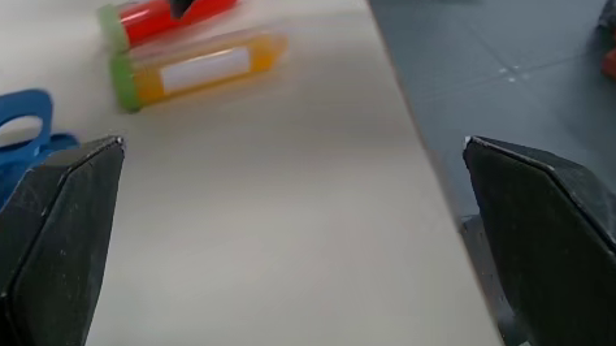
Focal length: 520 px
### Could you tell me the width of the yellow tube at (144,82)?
Roughly 2.8 cm.

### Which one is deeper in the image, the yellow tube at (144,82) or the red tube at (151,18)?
The red tube.

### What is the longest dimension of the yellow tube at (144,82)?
Roughly 10.4 cm.

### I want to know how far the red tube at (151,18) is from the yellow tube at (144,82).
Roughly 7.2 cm.

